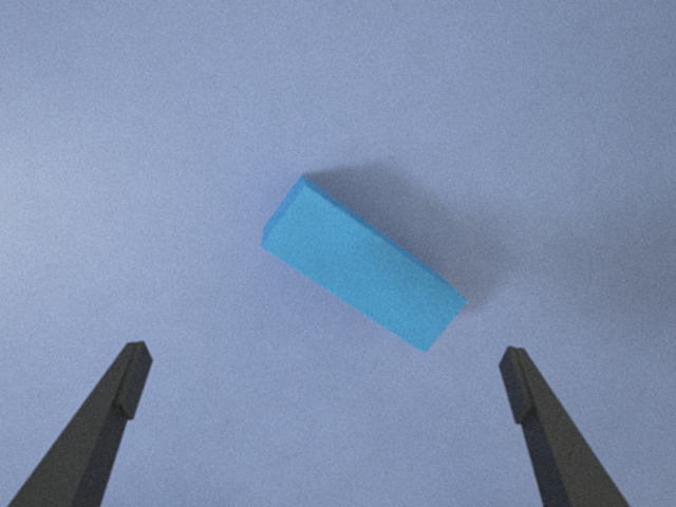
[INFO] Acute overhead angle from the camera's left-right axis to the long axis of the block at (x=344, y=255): 37°
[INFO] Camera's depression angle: 72°
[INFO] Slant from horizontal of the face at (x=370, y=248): 0°
